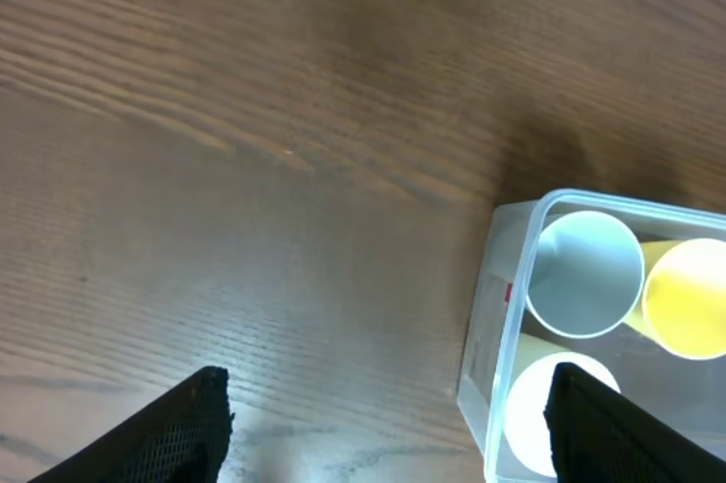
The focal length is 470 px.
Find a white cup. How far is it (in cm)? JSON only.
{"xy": [587, 277], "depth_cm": 32.6}
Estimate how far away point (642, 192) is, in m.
0.380
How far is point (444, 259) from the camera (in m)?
0.361
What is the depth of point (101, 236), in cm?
32.6
